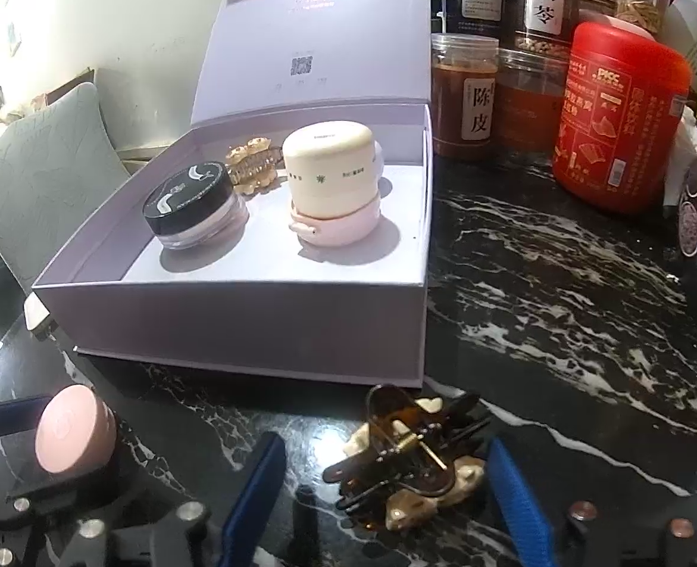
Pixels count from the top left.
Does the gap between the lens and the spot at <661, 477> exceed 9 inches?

No.

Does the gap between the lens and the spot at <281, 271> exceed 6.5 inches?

Yes.

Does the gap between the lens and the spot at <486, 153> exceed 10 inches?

Yes.

